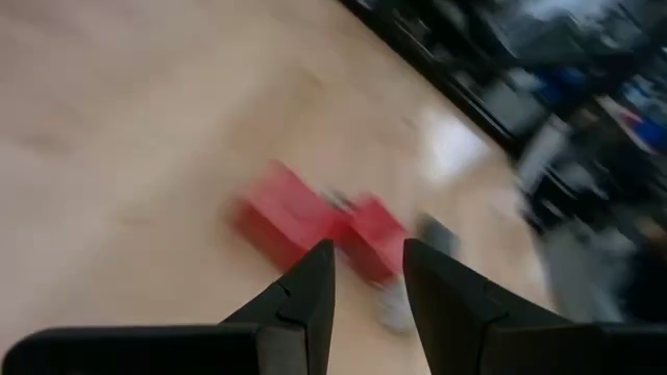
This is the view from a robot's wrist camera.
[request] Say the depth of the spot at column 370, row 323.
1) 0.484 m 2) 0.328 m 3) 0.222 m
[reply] 3
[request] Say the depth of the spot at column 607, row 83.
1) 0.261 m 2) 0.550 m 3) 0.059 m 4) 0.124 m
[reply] 2
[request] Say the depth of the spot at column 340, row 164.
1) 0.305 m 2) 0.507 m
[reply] 1
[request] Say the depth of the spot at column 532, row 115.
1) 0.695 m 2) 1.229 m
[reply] 1
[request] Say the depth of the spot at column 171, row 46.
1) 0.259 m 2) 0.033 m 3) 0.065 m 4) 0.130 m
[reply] 1
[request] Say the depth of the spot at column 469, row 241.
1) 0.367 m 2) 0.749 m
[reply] 1
